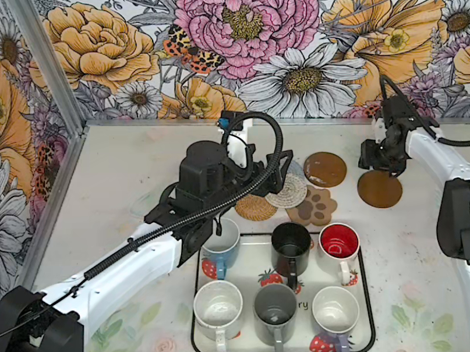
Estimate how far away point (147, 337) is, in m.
0.865
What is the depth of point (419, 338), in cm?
86.6
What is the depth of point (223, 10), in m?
1.033
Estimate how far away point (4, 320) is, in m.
0.442
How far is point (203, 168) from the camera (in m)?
0.611
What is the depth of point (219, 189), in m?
0.659
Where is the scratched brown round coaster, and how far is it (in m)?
(324, 169), 1.140 m
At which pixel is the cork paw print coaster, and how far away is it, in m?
(317, 207), 1.059 m
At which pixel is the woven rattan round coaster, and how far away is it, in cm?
(253, 207), 105.8 cm
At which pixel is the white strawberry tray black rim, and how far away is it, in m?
(254, 309), 0.786 m
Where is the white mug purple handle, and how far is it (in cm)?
(335, 310), 88.9 cm
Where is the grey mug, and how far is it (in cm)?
(275, 306), 86.7 cm
